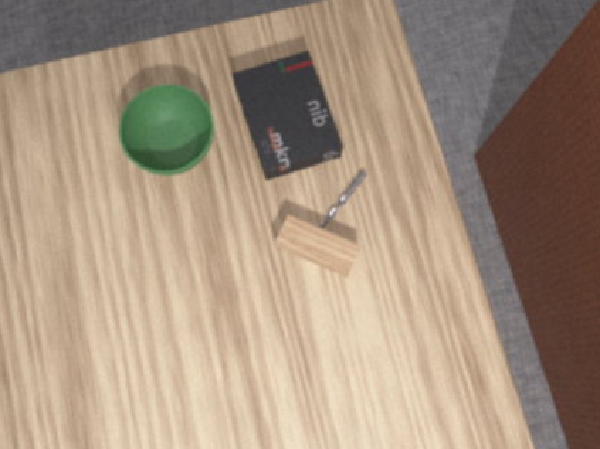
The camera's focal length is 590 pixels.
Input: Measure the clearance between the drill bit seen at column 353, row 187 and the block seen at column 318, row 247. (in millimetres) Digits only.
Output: 5
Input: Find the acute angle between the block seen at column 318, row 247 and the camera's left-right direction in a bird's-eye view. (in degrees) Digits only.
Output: 24
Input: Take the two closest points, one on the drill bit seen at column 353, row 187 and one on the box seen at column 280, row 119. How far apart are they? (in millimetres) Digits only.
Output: 27
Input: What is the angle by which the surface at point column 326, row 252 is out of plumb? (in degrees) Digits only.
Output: 89
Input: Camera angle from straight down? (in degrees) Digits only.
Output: 14
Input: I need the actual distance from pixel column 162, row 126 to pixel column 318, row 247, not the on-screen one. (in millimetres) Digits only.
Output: 225
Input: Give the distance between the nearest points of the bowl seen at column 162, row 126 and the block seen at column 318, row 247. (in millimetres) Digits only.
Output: 106
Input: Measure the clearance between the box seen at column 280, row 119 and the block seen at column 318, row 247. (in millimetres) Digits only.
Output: 51
